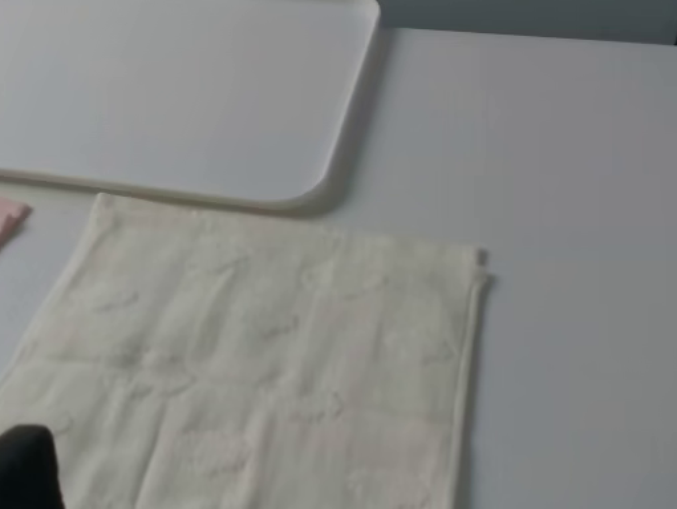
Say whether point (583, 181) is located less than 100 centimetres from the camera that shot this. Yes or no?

Yes

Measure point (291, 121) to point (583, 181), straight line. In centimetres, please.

roughly 21.5 centimetres

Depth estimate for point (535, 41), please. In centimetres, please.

Its depth is about 65.5 centimetres.

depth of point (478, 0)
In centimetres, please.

Approximately 76.4 centimetres.

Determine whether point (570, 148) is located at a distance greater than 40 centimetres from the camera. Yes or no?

Yes

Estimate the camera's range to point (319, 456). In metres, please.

The depth is 0.419 metres.

